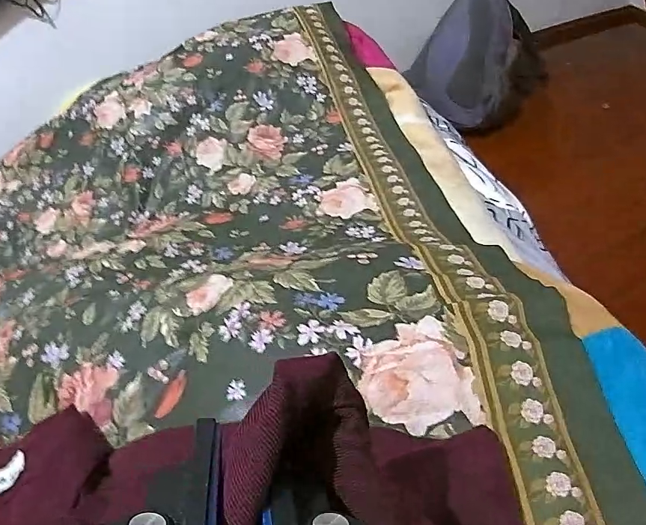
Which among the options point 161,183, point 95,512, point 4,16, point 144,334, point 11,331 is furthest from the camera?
point 4,16

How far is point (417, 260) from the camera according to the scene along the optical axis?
278 millimetres

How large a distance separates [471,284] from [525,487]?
0.114 metres

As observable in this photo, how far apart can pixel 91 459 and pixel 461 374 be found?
0.199 meters

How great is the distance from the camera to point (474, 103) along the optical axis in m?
1.173

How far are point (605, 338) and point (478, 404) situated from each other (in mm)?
93

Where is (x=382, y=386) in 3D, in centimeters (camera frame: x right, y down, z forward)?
(2.6, 5.1, 19.1)

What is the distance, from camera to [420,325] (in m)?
0.211

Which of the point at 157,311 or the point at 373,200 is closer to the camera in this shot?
the point at 157,311

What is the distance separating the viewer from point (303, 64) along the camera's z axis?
1.856 ft

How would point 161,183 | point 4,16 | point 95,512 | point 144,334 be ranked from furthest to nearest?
point 4,16 > point 161,183 > point 144,334 > point 95,512

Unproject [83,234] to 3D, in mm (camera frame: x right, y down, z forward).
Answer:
(-299, -43, 526)

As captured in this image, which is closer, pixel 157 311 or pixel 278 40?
pixel 157 311

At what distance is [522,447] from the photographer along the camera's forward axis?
0.169m

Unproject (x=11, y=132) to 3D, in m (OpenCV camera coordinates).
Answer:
(-0.967, -0.458, 1.197)

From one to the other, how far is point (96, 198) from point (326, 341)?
1.515 feet

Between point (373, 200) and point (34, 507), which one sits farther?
point (373, 200)

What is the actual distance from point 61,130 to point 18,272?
0.237 meters

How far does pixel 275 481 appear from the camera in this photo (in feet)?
0.286

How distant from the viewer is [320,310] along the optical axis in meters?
0.231

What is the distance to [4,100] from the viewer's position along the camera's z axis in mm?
1124

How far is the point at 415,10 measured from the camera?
1.320 m

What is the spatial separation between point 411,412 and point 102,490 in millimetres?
163
